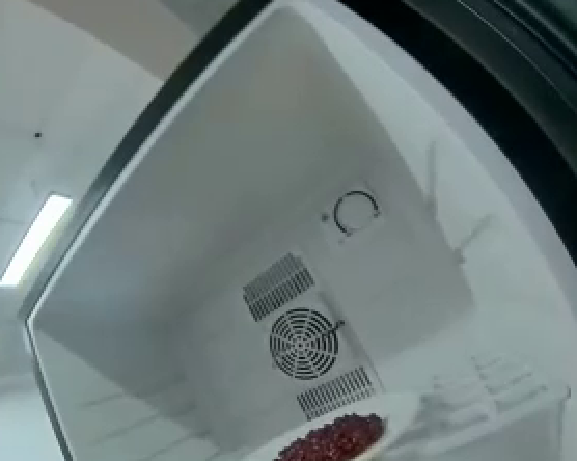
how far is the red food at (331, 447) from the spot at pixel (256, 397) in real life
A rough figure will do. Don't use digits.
Seven inches
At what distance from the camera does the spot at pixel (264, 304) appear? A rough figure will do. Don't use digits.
Fourteen inches
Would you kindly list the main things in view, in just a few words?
Fridge-like interior, fan grille, vents, plate of dark red food, ceiling light.
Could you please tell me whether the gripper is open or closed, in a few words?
Can't tell; no gripper is visible.
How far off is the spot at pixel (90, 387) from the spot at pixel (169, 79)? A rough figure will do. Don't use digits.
Twelve inches
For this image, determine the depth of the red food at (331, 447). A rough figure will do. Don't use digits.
Seven inches
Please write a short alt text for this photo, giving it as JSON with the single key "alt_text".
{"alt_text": "Tilted view into a white, fridge-like compartment with a round fan grille and vents on its back wall and a dish of dark red food at the bottom."}
